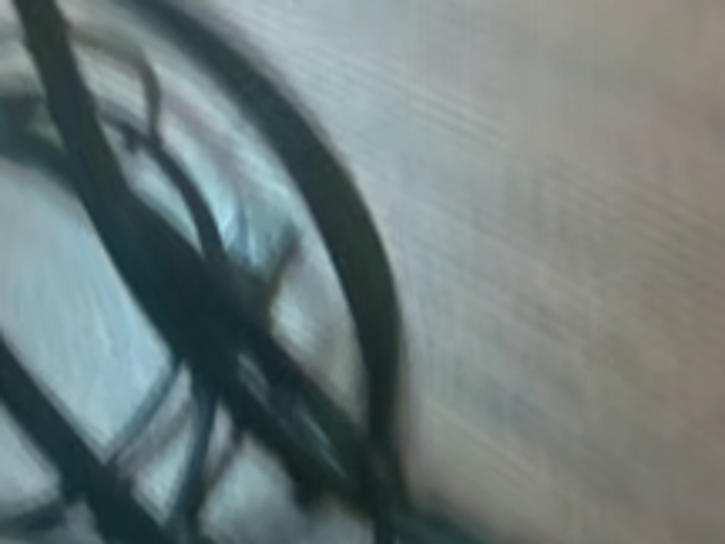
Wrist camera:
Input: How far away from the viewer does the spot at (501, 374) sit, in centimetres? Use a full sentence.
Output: The distance between the lens and the spot at (501, 374) is 20.8 centimetres.
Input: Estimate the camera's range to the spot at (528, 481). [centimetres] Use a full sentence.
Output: Seen from the camera, the spot at (528, 481) lies at a depth of 19.9 centimetres.
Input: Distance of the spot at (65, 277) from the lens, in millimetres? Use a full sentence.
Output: The distance between the lens and the spot at (65, 277) is 246 millimetres.
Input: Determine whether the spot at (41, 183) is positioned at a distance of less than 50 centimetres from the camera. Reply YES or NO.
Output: YES
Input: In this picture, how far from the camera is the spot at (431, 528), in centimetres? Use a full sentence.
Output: The spot at (431, 528) lies at roughly 20.0 centimetres from the camera.
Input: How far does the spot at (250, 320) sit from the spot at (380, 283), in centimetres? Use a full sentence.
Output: The estimated distance from the spot at (250, 320) to the spot at (380, 283) is 2.8 centimetres.
